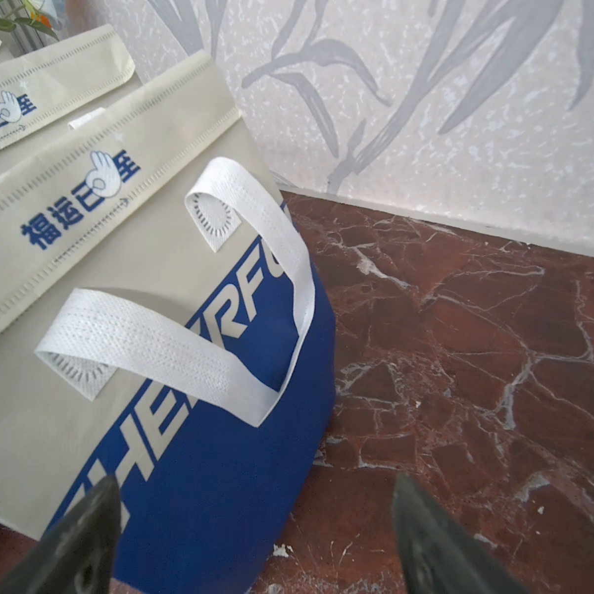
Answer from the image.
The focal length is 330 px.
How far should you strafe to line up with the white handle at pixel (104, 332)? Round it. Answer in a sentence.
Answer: The TCP must translate sideways to align with the white handle at pixel (104, 332), by 6 cm to the left.
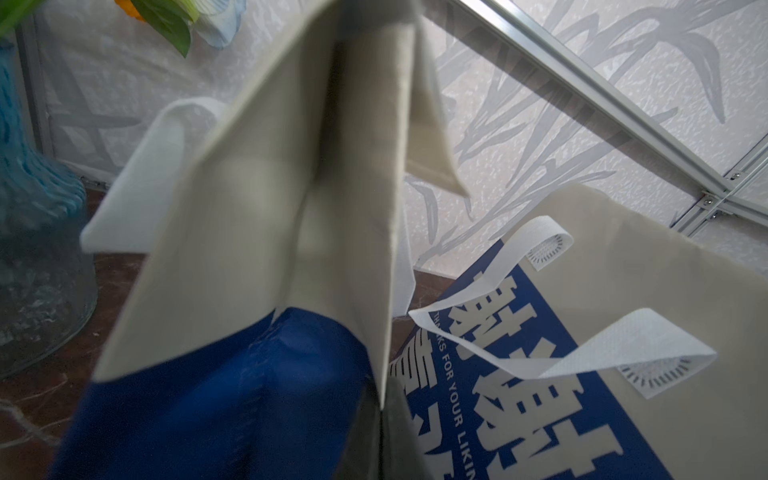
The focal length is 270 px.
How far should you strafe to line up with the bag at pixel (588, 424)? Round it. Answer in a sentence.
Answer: The TCP must translate sideways to align with the bag at pixel (588, 424), by 10 cm to the right.
